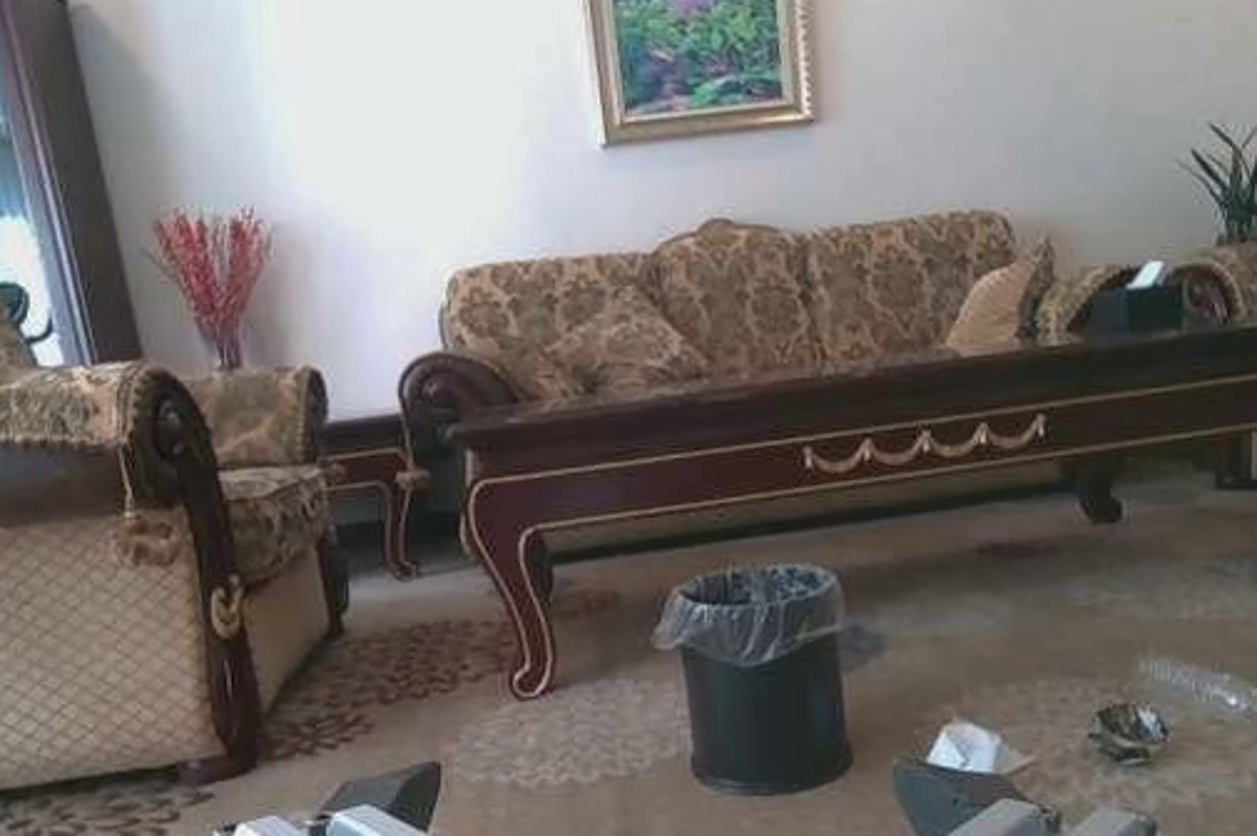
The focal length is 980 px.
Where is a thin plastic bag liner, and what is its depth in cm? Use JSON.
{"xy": [755, 615], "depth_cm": 123.5}
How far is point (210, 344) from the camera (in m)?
3.442
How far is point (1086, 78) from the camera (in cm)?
369.6
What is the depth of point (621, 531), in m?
2.849
